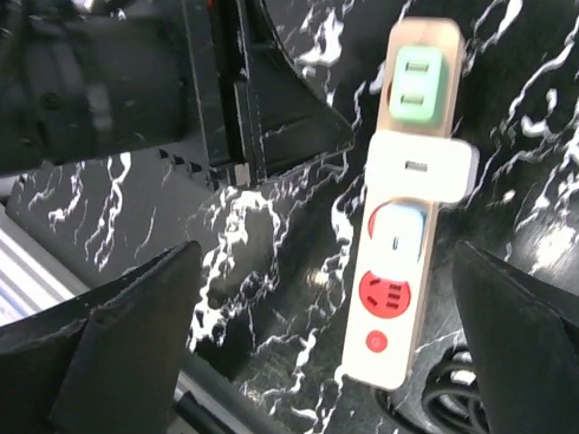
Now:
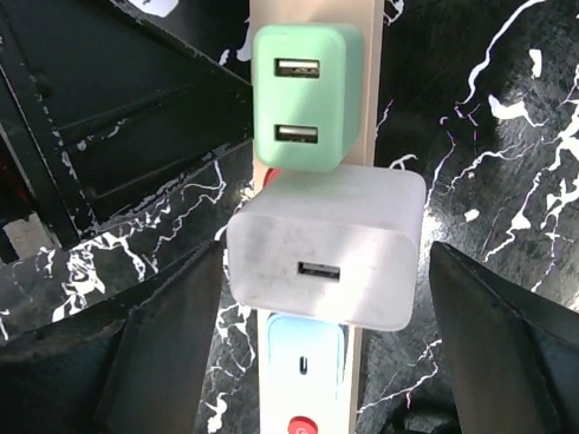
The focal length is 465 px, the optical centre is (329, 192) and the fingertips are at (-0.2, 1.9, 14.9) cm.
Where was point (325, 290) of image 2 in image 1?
[417, 178]
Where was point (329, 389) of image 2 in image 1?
[408, 262]
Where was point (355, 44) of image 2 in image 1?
[446, 66]
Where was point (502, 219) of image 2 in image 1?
[529, 200]
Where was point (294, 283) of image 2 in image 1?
[402, 173]
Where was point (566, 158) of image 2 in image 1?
[572, 159]
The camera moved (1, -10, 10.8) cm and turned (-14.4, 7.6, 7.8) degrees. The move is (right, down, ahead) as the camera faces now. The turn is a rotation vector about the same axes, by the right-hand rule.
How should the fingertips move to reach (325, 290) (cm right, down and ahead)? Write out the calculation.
Match in image 1: (417, 178)
Lens distortion: small
Without the rotation = (417, 178) rotated by (14.4, -7.6, -7.8) degrees = (346, 51)
Shift in y = 51 - 290 = -239 px
Pixels from centre = 51 - 192 = -141 px
Depth = (focal length * move down - pixels from centre * move ahead) / shift = (465 * (-10) - (-141) * 10.8) / (-239) = (-4650 - (-1522.8)) / (-239) = -3127.2 / (-239) = 13.1 cm
Right of the camera = (x - centre x) * depth / focal length = (325 - 329) * 13.1 / 465 = -0.1 cm
Down from the camera = (y - centre y) * depth / focal length = (290 - 192) * 13.1 / 465 = 2.8 cm
From the fingertips = (right, down, depth) - fingertips = (-0.1, 2.8, 13.1) - (-0.2, 1.9, 14.9) = (0.1, 0.9, -1.8) cm
Between the fingers? yes
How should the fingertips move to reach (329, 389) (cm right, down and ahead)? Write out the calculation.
Match in image 1: (408, 262)
Lens distortion: small
Without the rotation = (408, 262) rotated by (14.4, -7.6, -7.8) degrees = (346, 137)
Shift in y = 137 - 389 = -252 px
Pixels from centre = 137 - 192 = -55 px
Depth = (focal length * move down - pixels from centre * move ahead) / shift = (465 * (-10) - (-55) * 10.8) / (-252) = (-4650 - (-594)) / (-252) = -4056 / (-252) = 16.1 cm
Right of the camera = (x - centre x) * depth / focal length = (329 - 329) * 16.1 / 465 = 0.0 cm
Down from the camera = (y - centre y) * depth / focal length = (389 - 192) * 16.1 / 465 = 6.8 cm
From the fingertips = (right, down, depth) - fingertips = (0.0, 6.8, 16.1) - (-0.2, 1.9, 14.9) = (0.2, 4.9, 1.2) cm
Between the fingers? no
